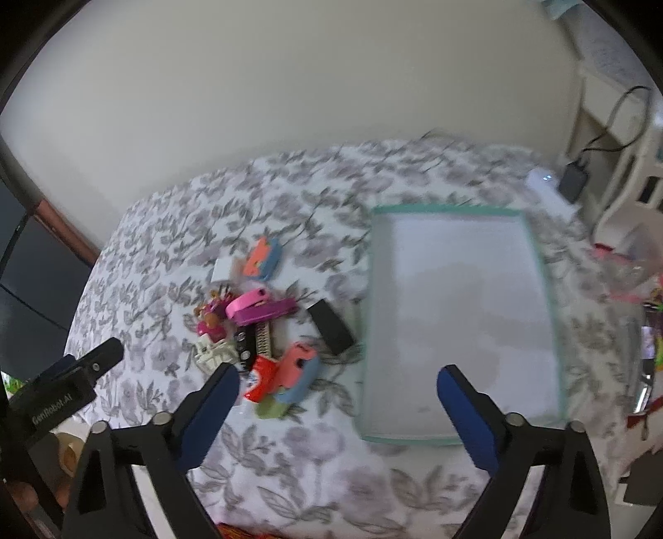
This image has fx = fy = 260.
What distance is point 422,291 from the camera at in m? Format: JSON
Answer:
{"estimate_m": 0.301}
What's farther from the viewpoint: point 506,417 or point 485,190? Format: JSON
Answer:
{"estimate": "point 485,190"}
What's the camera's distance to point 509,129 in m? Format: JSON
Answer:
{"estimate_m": 0.397}
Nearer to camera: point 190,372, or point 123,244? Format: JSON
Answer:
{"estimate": "point 190,372"}
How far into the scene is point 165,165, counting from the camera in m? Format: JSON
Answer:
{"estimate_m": 0.571}
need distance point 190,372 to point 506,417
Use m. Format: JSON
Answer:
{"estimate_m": 0.376}
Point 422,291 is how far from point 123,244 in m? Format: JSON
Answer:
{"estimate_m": 0.795}
